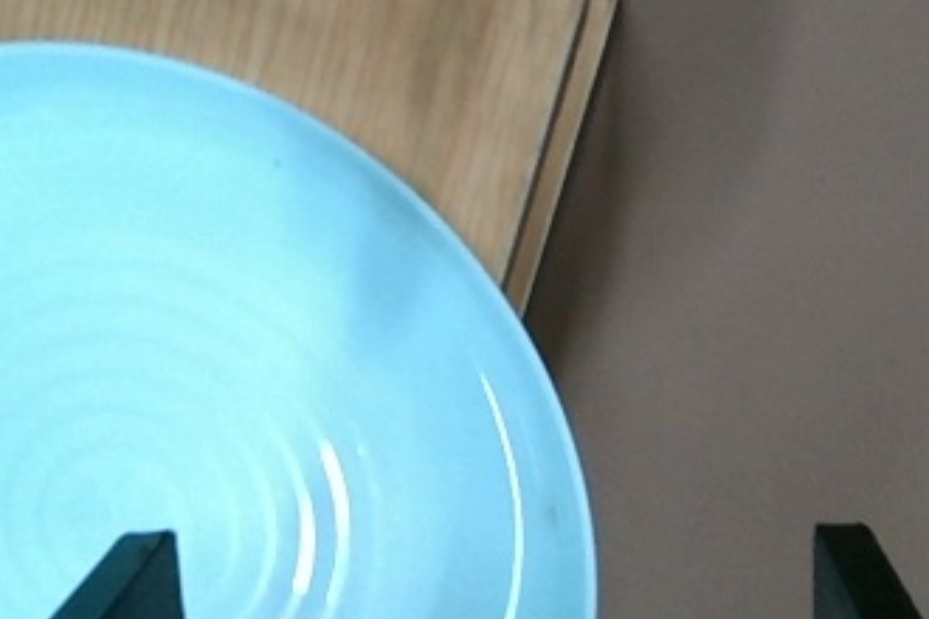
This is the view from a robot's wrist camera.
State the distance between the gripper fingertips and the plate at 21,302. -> 100 millimetres.
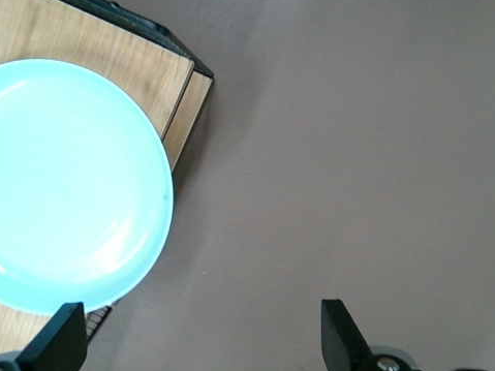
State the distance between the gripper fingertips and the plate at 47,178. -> 184 millimetres.
